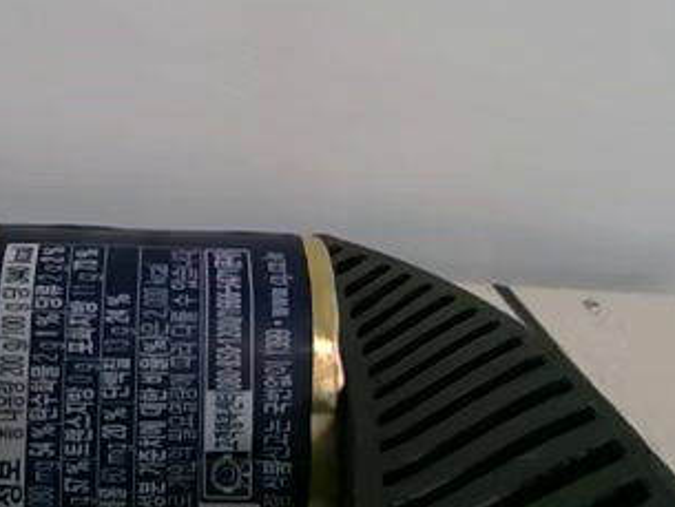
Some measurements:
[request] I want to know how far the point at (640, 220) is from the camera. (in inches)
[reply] 28 inches
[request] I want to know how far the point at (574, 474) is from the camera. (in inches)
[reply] 4 inches
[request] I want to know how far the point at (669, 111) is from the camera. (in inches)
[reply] 25 inches
